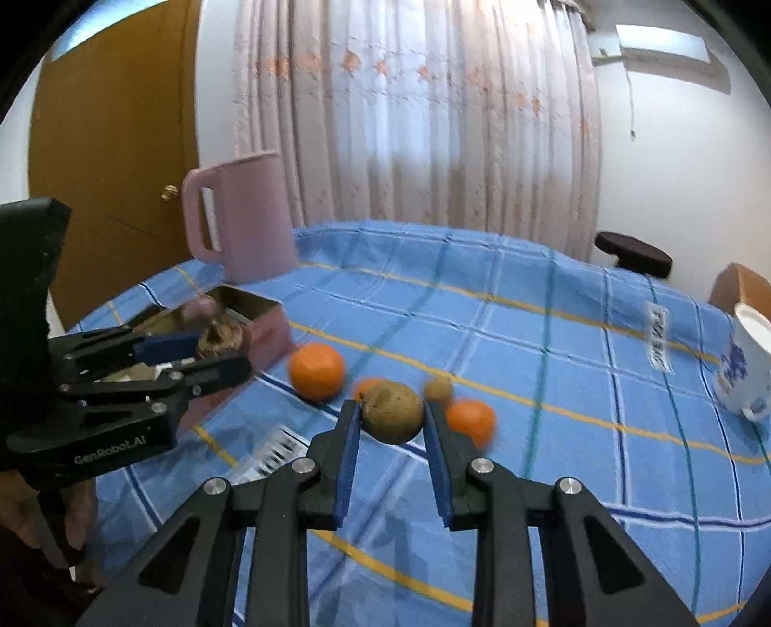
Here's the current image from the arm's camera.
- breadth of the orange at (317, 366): 5 cm
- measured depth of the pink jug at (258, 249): 44 cm
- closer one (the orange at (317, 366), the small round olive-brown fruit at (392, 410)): The small round olive-brown fruit
